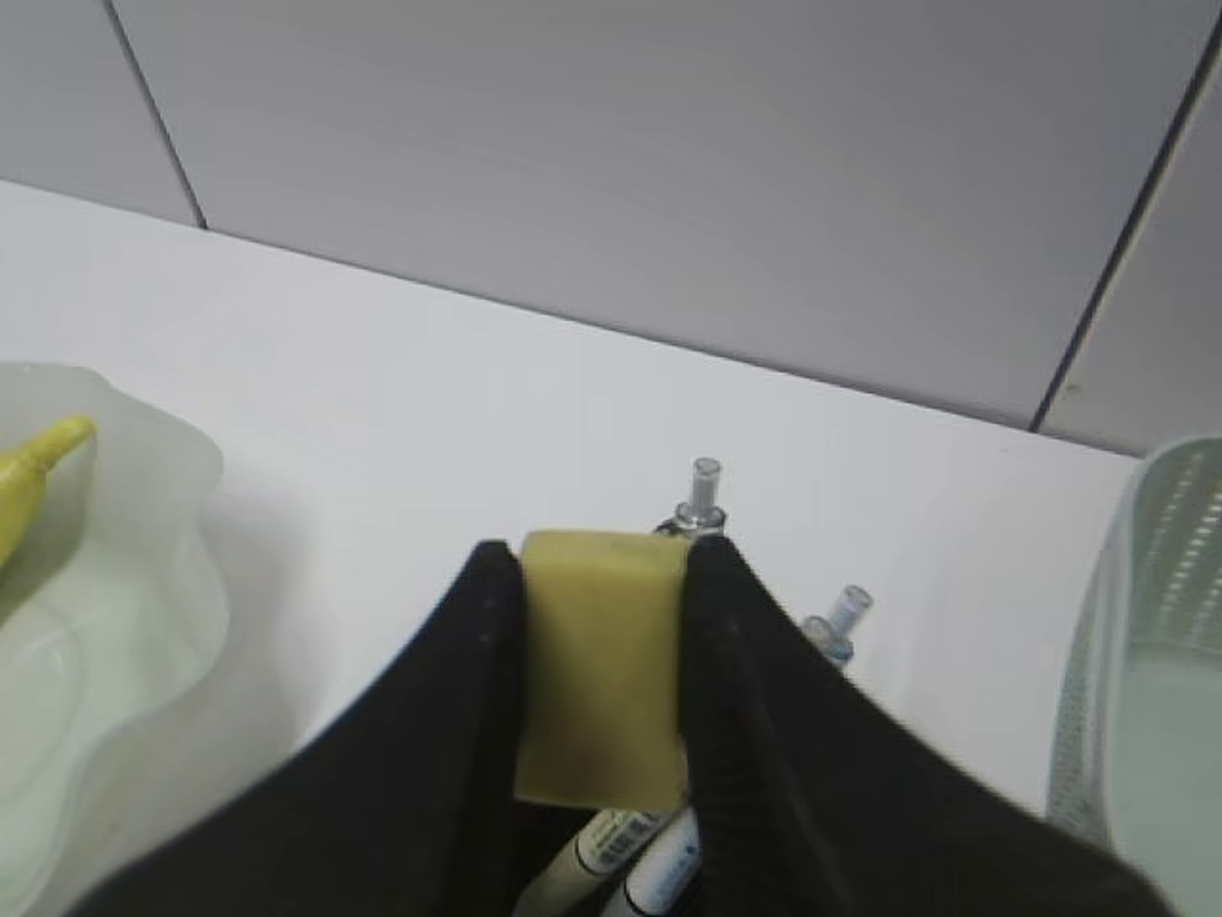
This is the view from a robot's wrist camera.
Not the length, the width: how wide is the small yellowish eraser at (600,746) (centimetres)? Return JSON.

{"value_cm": 1.7}

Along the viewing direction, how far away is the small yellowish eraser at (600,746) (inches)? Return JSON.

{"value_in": 4.2}

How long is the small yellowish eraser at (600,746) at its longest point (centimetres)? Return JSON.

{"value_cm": 3.1}

